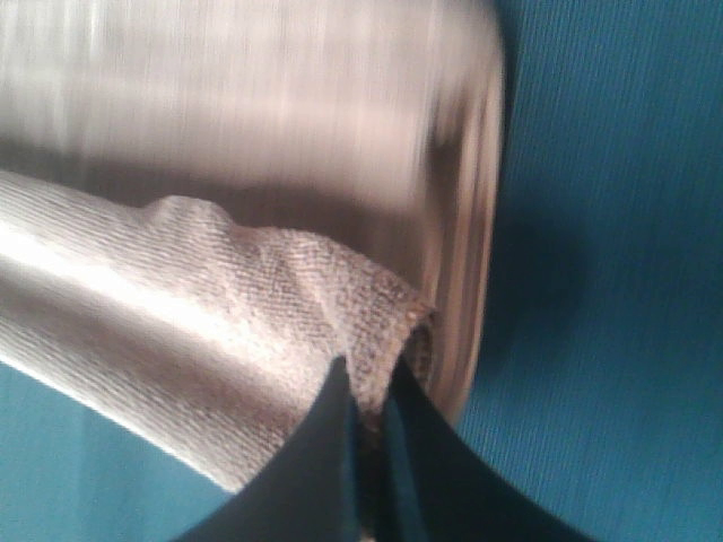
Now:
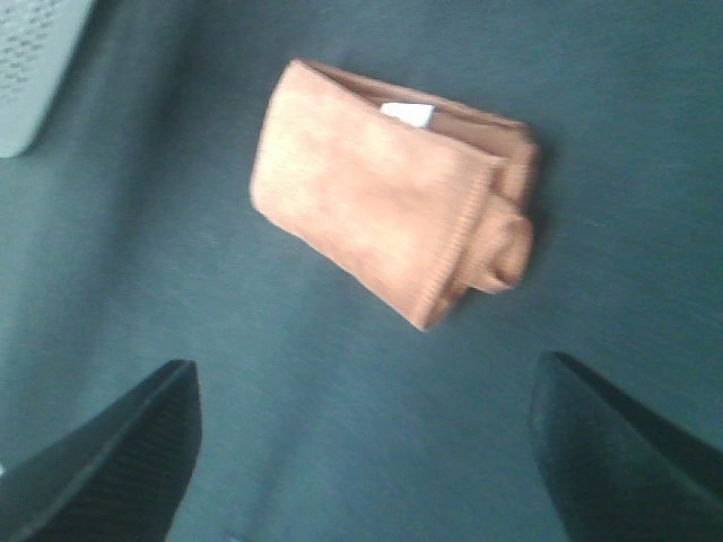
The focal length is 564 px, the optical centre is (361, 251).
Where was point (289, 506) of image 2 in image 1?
out of view
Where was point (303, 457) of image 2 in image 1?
out of view
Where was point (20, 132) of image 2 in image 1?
out of view
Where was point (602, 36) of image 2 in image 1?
out of view
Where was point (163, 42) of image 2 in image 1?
out of view
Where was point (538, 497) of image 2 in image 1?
out of view
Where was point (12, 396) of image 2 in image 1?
out of view
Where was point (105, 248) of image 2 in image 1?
out of view
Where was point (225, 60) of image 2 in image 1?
out of view
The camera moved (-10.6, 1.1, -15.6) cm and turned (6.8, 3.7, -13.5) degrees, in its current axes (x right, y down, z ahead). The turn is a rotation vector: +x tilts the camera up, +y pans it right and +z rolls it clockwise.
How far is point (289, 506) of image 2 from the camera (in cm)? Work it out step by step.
Match in image 1: out of view, so can't triangulate
Depth by eye: about 37.8 cm
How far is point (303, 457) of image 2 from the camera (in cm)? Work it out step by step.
Match in image 1: out of view, so can't triangulate
Depth by eye: about 37.5 cm
